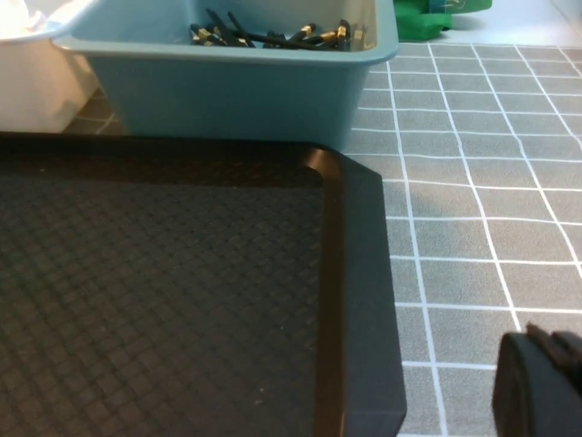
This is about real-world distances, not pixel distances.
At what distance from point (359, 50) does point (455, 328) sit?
310mm

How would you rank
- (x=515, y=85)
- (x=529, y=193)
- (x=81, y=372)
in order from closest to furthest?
(x=81, y=372)
(x=529, y=193)
(x=515, y=85)

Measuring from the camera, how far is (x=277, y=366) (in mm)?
265

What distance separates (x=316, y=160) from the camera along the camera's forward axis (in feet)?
1.32

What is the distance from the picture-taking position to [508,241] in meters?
0.34

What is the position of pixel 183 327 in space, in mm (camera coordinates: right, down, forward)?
(-54, 56, 286)

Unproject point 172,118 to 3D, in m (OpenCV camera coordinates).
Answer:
(-0.086, -0.073, 0.412)

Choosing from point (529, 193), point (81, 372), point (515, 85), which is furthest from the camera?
point (515, 85)

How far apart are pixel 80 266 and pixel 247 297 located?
98mm

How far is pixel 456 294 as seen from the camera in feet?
1.01

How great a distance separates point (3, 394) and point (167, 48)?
217mm

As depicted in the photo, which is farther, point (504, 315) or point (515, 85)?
point (515, 85)

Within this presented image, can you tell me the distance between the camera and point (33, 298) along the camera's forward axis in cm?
30.5

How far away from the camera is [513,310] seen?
0.30 metres

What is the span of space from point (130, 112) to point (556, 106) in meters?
0.38

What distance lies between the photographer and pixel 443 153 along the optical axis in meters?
0.43

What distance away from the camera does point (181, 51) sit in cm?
35.4

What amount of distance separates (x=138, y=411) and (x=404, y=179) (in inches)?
9.62

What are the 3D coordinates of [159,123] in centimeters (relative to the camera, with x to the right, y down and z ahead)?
(-9.7, -7.0, 41.9)

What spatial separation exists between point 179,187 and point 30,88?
0.427 feet

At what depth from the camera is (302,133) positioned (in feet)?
1.35

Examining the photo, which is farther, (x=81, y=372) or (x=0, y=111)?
(x=0, y=111)

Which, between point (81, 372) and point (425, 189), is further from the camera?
point (425, 189)
